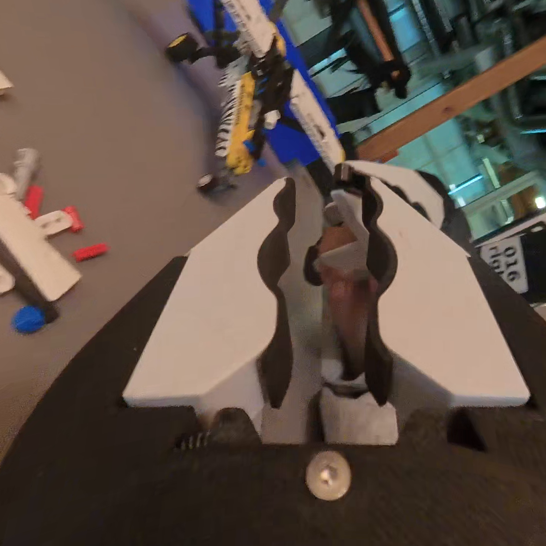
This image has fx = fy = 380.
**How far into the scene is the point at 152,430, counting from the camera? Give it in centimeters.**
approx. 6.7 centimeters

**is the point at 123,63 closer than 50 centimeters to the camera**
yep

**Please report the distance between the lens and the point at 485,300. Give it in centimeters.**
approx. 7.7 centimeters

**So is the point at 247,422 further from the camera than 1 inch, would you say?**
yep

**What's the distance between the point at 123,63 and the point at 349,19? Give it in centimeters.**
approx. 168.9 centimeters

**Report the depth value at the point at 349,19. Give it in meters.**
approx. 1.537 meters

